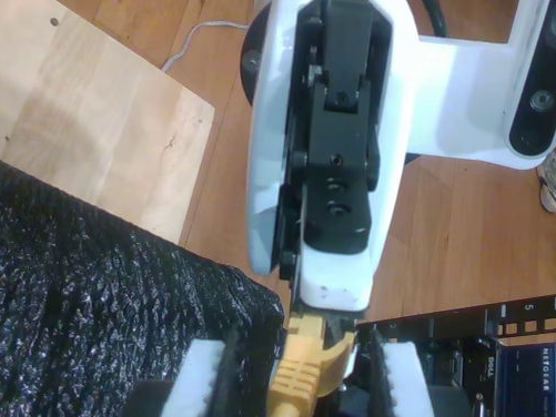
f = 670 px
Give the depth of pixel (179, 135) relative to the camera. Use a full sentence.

The depth of pixel (179, 135) is 27.6 in.

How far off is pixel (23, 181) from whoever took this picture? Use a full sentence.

In this image, the depth of pixel (23, 181) is roughly 18.6 in.

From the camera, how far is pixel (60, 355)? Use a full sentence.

The distance between the lens and pixel (60, 355) is 18.3 in.

